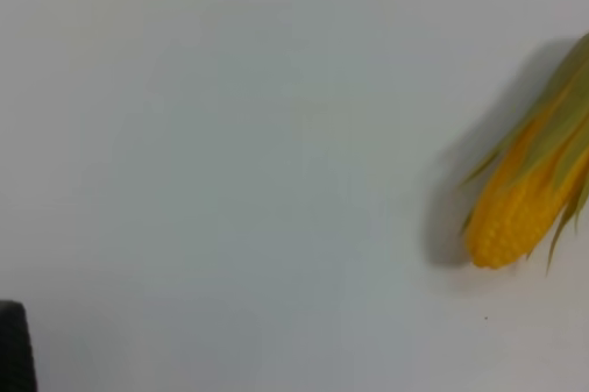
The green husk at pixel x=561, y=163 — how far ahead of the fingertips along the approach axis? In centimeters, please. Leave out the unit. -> 24.6
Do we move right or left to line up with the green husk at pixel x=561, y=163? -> right
